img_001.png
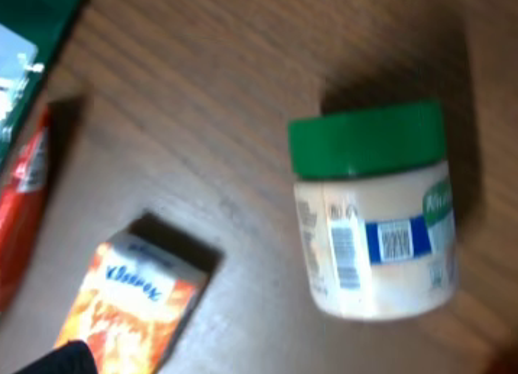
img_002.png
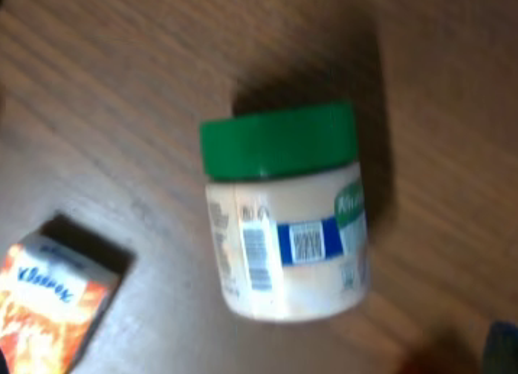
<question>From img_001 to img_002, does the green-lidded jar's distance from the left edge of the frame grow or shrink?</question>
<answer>shrink</answer>
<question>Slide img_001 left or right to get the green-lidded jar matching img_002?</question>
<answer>left</answer>
